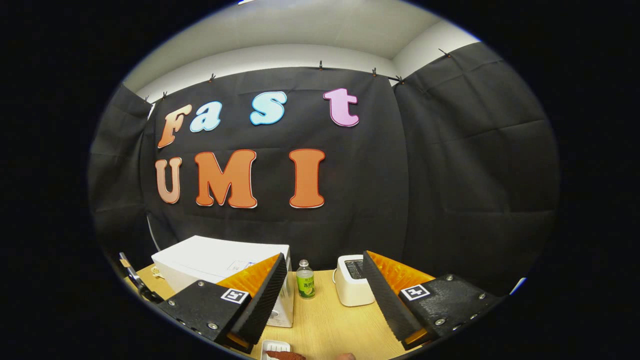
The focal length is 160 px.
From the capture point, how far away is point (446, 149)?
2.053 feet

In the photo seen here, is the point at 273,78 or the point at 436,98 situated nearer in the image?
the point at 436,98

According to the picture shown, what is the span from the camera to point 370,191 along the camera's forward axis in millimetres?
816

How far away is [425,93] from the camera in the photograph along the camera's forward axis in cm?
69.1

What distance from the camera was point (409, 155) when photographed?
2.839ft

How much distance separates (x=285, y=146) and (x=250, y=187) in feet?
0.941

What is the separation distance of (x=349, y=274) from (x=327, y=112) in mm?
860

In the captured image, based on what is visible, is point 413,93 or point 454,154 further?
point 413,93

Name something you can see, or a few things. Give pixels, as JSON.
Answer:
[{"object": "wooden desk", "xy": [329, 324]}]

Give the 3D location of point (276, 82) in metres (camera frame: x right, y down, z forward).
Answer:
(-0.269, -0.692, 0.758)

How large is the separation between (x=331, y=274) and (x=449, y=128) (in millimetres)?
1035

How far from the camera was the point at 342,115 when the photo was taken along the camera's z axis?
31.86 inches

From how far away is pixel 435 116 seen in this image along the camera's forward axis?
66.0 centimetres

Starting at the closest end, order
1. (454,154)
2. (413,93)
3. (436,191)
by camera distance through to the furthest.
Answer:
(454,154)
(436,191)
(413,93)

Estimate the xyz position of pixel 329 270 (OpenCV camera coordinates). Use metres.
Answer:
(0.044, 0.545, 0.772)

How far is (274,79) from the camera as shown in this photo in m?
0.756

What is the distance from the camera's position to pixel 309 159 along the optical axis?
2.534 ft

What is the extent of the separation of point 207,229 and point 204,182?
0.957ft
